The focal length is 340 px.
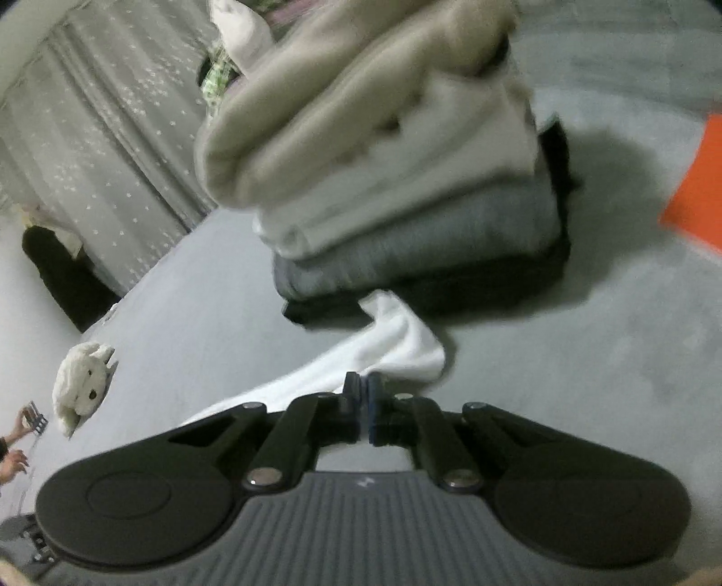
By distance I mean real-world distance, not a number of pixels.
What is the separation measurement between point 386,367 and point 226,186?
14.1 cm

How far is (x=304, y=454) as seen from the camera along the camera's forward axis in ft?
0.218

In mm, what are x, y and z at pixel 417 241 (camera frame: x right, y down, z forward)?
(28, -30, 167)

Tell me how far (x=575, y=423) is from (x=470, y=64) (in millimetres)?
156

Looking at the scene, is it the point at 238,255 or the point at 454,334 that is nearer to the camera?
the point at 454,334

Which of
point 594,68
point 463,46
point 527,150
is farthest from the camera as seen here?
point 594,68

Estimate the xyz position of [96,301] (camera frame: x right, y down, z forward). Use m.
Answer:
(-2.124, 0.014, 2.056)

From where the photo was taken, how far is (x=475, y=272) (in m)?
0.164

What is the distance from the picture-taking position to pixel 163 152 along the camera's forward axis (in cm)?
187.0

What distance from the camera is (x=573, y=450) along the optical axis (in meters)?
0.057

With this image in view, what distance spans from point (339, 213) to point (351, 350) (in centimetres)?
7.7

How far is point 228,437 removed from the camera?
70 millimetres

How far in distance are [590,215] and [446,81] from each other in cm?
13.6

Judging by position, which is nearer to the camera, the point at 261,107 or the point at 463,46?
the point at 463,46

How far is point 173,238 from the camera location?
7.149ft

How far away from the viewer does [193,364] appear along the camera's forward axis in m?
0.368

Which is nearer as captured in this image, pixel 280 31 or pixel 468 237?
pixel 468 237

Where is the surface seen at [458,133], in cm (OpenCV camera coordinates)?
(4.2, -7.3, 13.0)

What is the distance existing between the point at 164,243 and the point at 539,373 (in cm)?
260.3

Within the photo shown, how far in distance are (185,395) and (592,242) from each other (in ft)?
1.306

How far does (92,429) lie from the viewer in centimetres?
45.5

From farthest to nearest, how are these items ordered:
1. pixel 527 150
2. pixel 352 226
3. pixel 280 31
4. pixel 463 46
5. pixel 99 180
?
pixel 99 180
pixel 280 31
pixel 352 226
pixel 527 150
pixel 463 46

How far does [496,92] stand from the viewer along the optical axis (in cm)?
11.8
